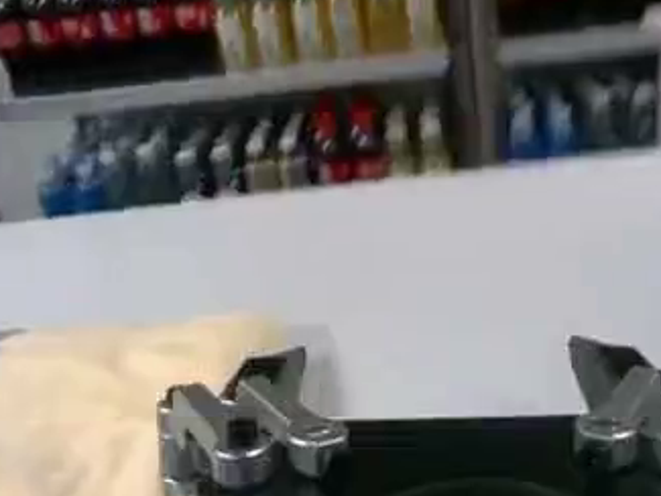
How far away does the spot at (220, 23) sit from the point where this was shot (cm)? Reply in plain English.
It's roughly 128.6 cm from the lens.

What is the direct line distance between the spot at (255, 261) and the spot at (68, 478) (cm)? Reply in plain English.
Somewhere around 19.8 cm.

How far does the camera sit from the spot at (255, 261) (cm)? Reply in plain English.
Close to 49.3 cm.

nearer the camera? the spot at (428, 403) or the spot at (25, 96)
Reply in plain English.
The spot at (428, 403) is the nearer one.

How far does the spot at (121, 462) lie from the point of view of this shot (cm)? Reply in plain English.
33.7 cm, roughly.

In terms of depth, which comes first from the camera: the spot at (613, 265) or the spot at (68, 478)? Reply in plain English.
Looks like the spot at (68, 478).

